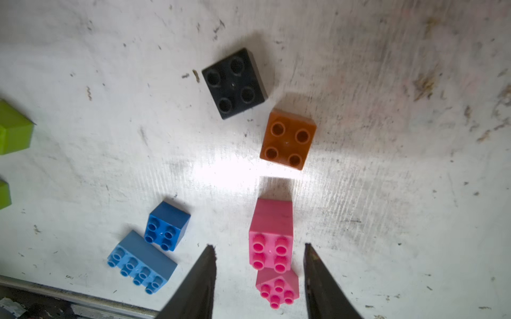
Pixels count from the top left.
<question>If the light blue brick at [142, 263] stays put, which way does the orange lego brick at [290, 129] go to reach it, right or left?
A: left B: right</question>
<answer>A</answer>
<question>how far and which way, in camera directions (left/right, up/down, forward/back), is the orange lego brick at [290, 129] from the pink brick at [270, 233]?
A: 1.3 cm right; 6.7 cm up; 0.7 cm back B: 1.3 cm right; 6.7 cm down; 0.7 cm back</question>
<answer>A</answer>
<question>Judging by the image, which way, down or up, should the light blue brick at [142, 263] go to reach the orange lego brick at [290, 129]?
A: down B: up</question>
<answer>B</answer>
